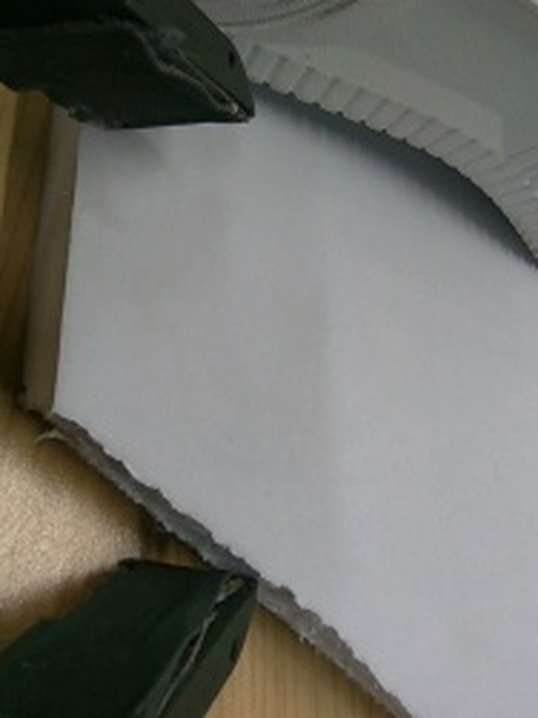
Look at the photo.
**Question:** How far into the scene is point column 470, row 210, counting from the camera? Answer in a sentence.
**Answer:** Seen from the camera, point column 470, row 210 lies at a depth of 6.6in.

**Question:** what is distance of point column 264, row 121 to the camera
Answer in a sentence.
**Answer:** The z-distance from the camera to point column 264, row 121 is 5.3in.

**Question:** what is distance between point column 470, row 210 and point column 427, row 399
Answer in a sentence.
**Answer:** As the crow flies, point column 470, row 210 to point column 427, row 399 is 2.3in.

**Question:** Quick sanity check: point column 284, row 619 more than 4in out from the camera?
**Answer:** Yes.

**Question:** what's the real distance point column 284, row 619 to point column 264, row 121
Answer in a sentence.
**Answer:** Measured in 3D, the distance from point column 284, row 619 to point column 264, row 121 is 4.0in.

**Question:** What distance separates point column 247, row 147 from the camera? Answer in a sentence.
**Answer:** From the viewpoint of this photo, point column 247, row 147 is 5.1in away.

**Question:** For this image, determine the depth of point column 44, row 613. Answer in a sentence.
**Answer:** The picture puts point column 44, row 613 at a depth of 4.2in.

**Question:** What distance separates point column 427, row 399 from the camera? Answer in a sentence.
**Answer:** Along the camera's viewing axis, point column 427, row 399 is 5.6in out.

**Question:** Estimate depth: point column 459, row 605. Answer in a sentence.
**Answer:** The distance between the lens and point column 459, row 605 is 5.2in.

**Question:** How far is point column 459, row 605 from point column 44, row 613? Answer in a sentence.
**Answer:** A straight line from point column 459, row 605 to point column 44, row 613 would be 3.1in long.

